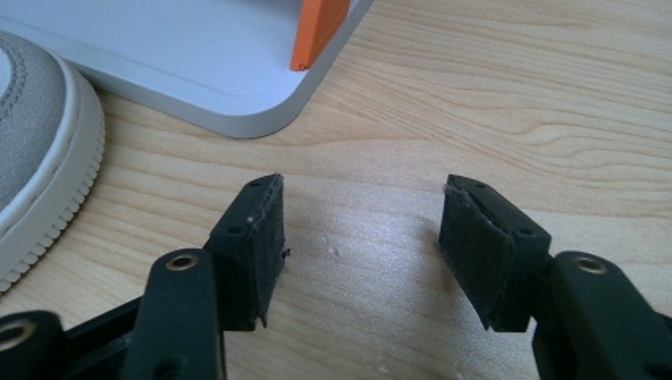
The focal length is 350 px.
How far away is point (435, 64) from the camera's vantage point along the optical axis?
149 millimetres

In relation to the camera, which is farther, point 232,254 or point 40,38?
point 40,38

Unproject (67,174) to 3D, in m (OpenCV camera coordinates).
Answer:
(-0.082, -0.004, 0.104)

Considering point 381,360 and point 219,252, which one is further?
point 381,360

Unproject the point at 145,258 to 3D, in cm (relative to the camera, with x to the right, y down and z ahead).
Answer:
(-5.9, 2.1, 10.6)

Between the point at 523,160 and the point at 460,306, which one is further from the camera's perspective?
the point at 523,160

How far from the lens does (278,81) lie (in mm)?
126

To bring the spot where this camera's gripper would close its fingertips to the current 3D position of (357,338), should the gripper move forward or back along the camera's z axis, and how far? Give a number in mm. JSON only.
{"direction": "back", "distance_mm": 17}

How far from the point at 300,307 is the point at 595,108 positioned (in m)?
0.137

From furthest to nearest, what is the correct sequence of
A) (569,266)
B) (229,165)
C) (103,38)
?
(103,38) → (229,165) → (569,266)

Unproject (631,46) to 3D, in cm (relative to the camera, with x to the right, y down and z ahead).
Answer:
(13.4, -6.5, 15.5)

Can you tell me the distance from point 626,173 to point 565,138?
23 millimetres

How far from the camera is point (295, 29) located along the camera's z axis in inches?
5.69

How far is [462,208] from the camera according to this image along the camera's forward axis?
0.083 meters

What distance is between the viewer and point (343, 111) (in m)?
0.135

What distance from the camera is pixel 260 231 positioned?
7.3 centimetres

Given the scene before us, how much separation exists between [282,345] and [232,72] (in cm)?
9.9

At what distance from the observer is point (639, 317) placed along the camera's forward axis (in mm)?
52

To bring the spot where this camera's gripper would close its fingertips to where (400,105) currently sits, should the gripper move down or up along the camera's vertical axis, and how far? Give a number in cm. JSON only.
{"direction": "up", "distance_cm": 4.0}

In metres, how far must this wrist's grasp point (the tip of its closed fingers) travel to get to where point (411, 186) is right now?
0.020

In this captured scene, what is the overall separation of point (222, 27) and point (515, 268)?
0.143 meters

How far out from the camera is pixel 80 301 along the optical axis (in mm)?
100

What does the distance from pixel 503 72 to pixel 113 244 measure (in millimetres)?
162

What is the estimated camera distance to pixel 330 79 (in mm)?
144

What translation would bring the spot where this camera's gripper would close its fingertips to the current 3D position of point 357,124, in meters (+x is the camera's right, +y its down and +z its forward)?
(0.000, -0.032, 0.020)

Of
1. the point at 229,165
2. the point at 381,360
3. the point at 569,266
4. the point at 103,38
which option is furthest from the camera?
the point at 103,38

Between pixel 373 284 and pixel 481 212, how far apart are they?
4.1cm
